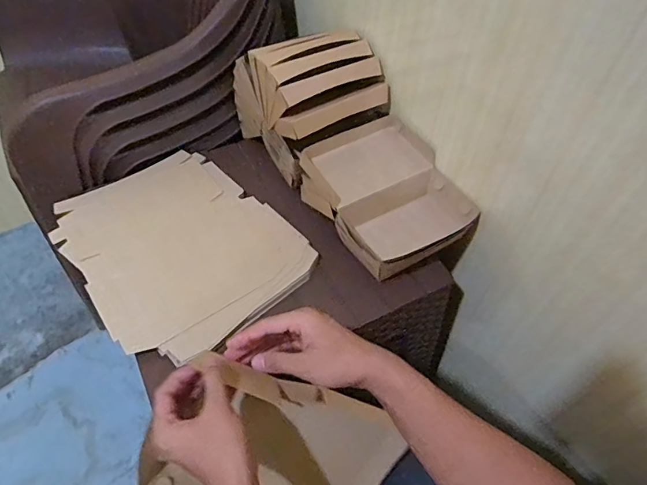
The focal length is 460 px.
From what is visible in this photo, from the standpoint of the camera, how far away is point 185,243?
0.706 m

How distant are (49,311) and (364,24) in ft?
3.850

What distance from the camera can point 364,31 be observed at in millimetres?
754

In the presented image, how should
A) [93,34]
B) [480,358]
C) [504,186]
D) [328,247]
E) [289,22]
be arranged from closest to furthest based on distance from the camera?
[504,186]
[328,247]
[480,358]
[289,22]
[93,34]

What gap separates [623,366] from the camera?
1.823ft

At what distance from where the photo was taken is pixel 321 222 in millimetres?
708

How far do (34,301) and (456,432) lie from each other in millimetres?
1324

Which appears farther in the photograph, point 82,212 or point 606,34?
point 82,212

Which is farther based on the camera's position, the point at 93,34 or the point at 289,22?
the point at 93,34

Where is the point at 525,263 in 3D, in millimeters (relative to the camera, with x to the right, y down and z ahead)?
(281, 29, 637)

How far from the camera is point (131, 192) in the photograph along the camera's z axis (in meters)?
0.765

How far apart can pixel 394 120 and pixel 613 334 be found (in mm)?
450

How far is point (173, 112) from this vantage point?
0.837 metres

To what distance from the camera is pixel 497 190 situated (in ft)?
2.078

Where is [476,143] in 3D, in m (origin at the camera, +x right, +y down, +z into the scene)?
(0.212, -0.138, 0.637)

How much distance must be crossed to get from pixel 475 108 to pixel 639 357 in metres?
0.363

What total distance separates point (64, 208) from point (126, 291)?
0.676ft

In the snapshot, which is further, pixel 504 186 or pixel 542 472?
pixel 504 186

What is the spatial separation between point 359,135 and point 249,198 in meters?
0.214

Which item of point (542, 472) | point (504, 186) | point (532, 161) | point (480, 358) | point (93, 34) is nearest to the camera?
point (542, 472)

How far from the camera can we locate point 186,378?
0.484 meters

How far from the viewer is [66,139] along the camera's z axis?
0.751 metres

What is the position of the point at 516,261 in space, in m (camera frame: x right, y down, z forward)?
(0.274, 0.027, 0.649)
